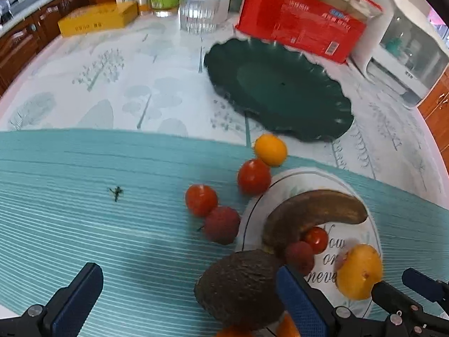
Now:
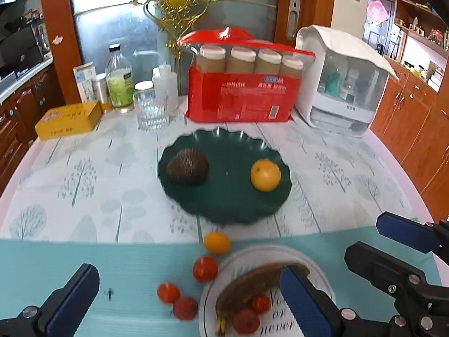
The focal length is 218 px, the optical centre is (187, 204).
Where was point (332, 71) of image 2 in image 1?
[395, 36]
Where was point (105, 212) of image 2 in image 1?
[129, 97]
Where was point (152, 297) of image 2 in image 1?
[177, 203]
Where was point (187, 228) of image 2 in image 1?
[232, 127]
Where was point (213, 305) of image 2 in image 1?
[260, 227]
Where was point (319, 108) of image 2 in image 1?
[378, 62]
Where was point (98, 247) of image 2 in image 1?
[113, 134]
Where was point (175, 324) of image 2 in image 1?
[205, 245]
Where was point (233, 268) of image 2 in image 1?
[286, 186]
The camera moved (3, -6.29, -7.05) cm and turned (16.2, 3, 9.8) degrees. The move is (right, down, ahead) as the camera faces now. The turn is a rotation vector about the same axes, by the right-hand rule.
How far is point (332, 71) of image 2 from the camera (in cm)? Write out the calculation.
In image 1: (395, 36)
Lens distortion: too large to triangulate
Estimated depth ≈ 41.0 cm
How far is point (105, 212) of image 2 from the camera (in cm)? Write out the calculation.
In image 1: (129, 97)
Lens distortion: too large to triangulate
Estimated depth ≈ 35.0 cm
